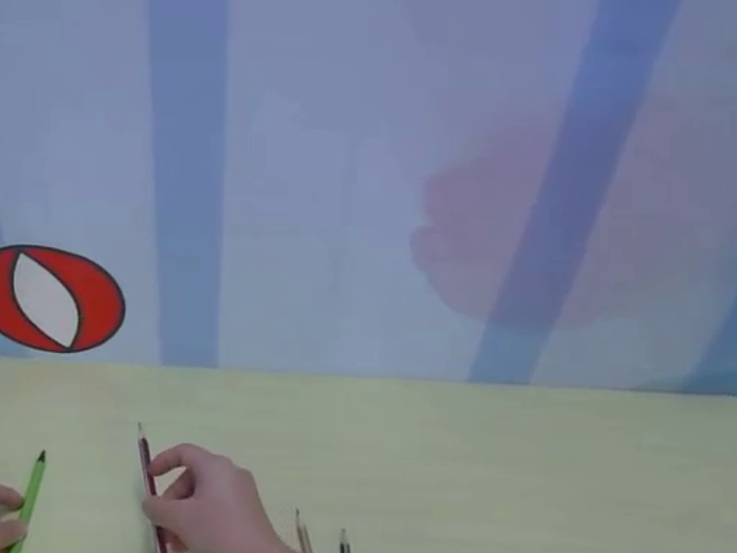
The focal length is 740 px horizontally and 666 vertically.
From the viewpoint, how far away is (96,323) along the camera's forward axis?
63.7 cm

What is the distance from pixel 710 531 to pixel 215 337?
1.316ft

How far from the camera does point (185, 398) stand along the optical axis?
0.65 metres

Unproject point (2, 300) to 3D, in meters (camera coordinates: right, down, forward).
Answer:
(-0.327, 0.025, 0.611)

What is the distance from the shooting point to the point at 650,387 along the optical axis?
0.76m

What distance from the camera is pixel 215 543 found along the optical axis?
0.43 metres

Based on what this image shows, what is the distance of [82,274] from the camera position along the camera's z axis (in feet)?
1.98

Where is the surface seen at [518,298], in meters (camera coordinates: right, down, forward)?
(0.119, 0.021, 0.672)

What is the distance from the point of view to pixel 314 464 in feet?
1.96

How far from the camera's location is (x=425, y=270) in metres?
0.65

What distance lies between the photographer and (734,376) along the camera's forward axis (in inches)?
30.51

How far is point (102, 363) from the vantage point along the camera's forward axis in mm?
671

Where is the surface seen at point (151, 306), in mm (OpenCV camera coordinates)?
(-190, 30, 633)
